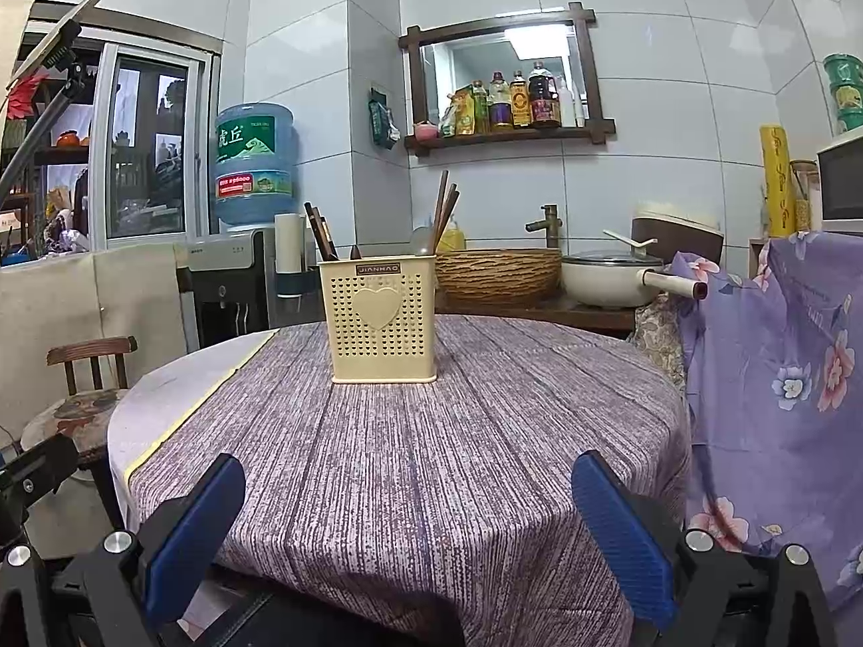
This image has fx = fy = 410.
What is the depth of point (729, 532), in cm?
53.1
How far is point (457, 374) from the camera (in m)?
0.524
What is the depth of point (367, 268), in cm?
47.3
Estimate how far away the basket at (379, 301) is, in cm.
49.8
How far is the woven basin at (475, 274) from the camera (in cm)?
106.8
